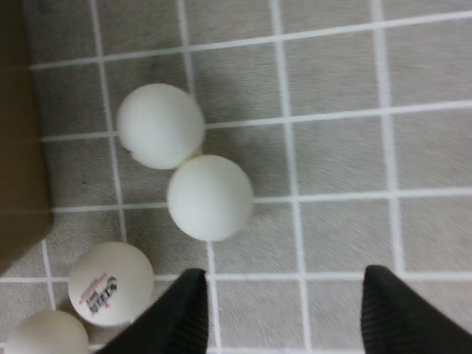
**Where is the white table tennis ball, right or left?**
Left.

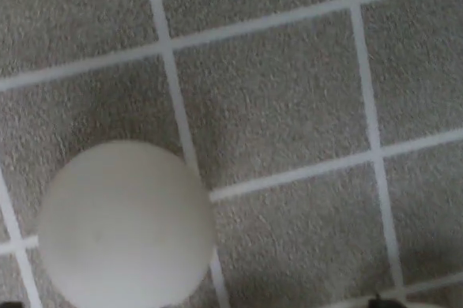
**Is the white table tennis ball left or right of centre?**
Left.

